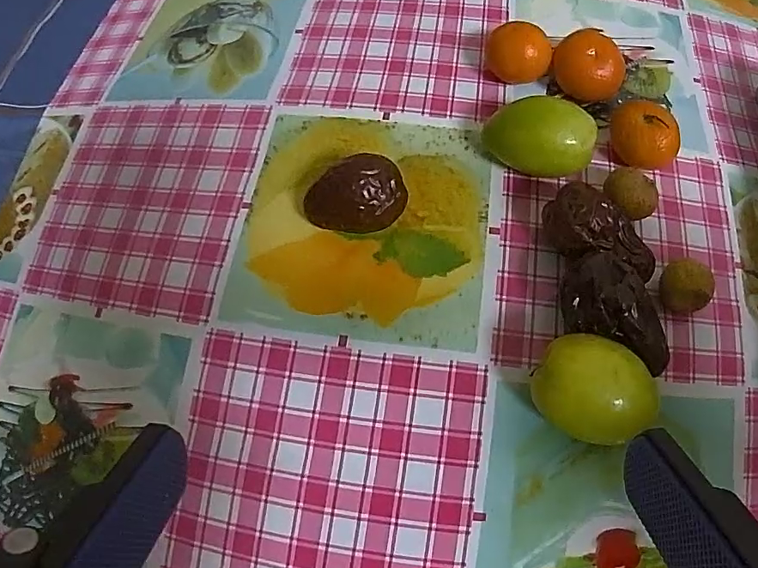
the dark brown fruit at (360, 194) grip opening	43 millimeters
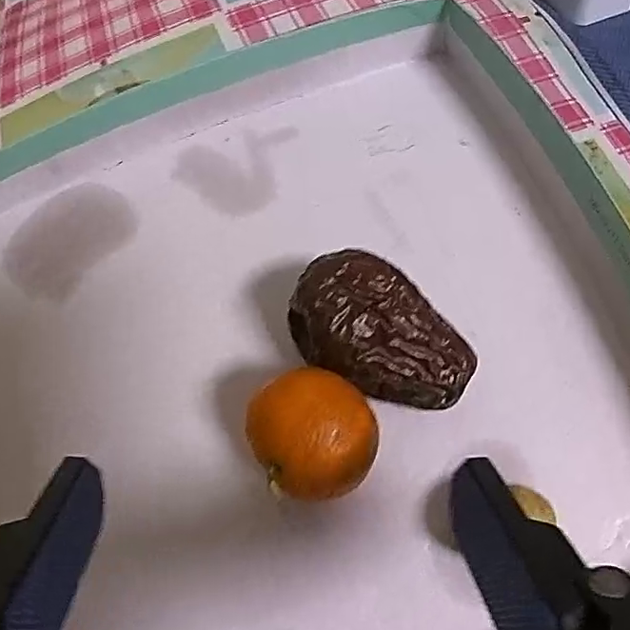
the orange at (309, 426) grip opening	31 millimeters
